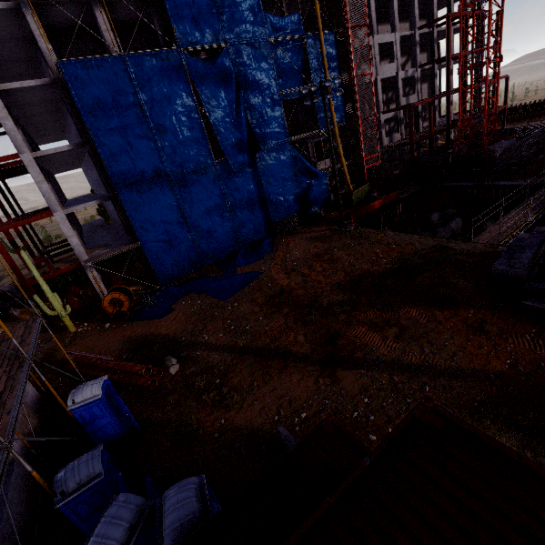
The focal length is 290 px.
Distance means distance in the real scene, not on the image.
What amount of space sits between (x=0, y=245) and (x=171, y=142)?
13541mm

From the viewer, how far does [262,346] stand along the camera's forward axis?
14172mm

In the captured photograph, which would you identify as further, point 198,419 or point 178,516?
point 198,419

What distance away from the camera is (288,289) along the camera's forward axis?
60.8 feet

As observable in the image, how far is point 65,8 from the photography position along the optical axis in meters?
18.7

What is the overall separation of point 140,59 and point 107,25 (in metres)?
3.24

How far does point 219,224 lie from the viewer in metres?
25.6

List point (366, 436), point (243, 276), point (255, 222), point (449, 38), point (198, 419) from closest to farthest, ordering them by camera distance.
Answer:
point (366, 436)
point (198, 419)
point (243, 276)
point (255, 222)
point (449, 38)

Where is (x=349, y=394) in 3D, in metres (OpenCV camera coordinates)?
(2.77, 4.38, 10.58)

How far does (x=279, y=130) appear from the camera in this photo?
26671 millimetres

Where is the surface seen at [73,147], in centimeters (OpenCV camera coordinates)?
(-1414, -883, 2028)

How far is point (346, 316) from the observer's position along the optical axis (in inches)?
583

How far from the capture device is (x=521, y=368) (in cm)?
979

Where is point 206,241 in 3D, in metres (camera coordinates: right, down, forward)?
(-5.82, -2.70, 25.22)

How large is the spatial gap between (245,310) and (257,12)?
23.9 m

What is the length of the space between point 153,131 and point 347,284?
1753 cm

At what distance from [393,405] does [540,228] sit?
40.4 feet

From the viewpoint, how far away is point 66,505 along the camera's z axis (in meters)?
7.28

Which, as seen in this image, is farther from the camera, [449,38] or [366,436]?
[449,38]

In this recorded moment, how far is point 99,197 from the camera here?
77.5 ft

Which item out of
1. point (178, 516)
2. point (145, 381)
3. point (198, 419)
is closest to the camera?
point (178, 516)

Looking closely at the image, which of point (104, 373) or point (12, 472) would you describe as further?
point (104, 373)

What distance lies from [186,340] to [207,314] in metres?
2.43
